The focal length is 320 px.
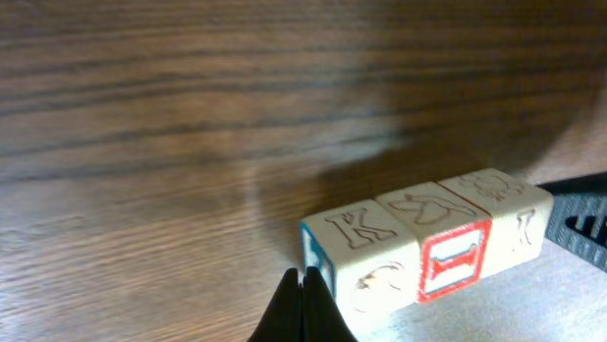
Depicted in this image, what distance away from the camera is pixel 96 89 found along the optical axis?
0.270ft

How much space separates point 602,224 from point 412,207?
0.079m

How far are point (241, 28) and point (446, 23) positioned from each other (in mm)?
71

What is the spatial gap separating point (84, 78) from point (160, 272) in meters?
0.064

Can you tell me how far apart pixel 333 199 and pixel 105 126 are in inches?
3.04

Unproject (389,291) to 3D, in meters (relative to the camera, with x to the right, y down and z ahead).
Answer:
(0.028, 0.040, 0.105)

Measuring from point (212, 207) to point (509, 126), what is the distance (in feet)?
0.425

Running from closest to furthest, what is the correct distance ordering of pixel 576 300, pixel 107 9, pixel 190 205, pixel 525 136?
pixel 107 9
pixel 190 205
pixel 525 136
pixel 576 300

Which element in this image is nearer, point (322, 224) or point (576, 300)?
point (322, 224)

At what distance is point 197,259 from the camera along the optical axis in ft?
0.363

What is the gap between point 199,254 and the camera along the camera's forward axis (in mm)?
110

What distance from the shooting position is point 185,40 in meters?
0.085

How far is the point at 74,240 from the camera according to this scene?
0.094 metres

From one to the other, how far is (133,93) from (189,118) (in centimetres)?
1.5

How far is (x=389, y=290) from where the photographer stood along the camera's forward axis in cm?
10.4

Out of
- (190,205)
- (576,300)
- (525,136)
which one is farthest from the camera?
(576,300)

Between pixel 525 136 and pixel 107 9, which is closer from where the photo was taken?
pixel 107 9

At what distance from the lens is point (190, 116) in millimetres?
92

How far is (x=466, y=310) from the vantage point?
0.604 ft

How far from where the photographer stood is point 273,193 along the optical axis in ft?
0.364

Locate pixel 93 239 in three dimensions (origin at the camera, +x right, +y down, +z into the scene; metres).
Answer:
(-0.063, 0.021, 0.096)

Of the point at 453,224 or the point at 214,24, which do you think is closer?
the point at 214,24

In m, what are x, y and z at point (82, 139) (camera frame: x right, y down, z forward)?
(-0.059, -0.009, 0.085)
